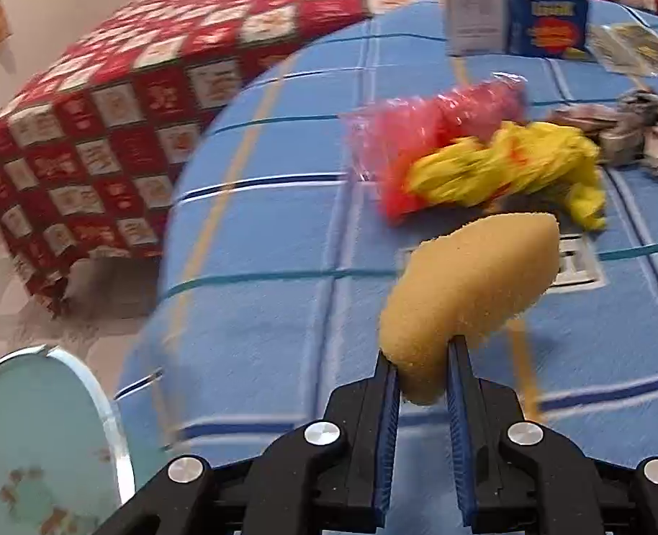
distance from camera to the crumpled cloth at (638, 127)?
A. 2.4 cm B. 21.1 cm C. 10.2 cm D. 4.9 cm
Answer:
B. 21.1 cm
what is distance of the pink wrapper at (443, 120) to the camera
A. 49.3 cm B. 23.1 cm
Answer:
B. 23.1 cm
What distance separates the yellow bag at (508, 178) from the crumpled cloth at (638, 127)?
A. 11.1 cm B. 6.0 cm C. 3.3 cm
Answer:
A. 11.1 cm
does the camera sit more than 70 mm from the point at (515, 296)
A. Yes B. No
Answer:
A. Yes
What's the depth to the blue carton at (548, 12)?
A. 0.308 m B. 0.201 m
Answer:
A. 0.308 m
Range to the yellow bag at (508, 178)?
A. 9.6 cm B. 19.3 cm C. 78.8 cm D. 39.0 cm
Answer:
B. 19.3 cm
